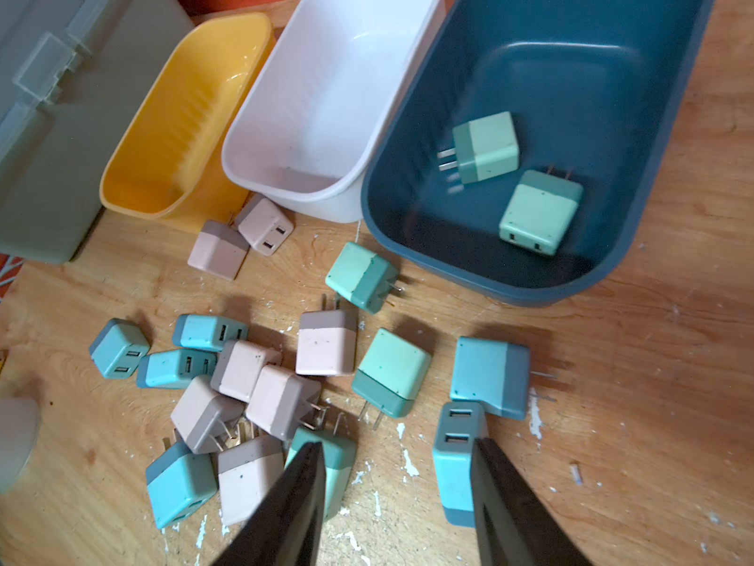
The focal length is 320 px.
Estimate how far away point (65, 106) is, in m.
0.393
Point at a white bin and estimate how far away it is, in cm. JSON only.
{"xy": [310, 122], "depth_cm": 36.5}
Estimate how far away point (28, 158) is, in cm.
37.6
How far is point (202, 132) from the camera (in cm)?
43.3
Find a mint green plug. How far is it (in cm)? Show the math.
Location: (534, 225)
Endpoints: (511, 198), (568, 225)
Size in pixels = sqrt((568 - 511)^2 + (225 - 198)^2) = 63 px
True size: about 4.1 cm
Distance from the camera = focal length * true size / size in pixels = 320 * 4.1 / 63 = 20.8 cm
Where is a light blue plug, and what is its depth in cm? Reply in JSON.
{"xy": [119, 348], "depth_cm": 31.8}
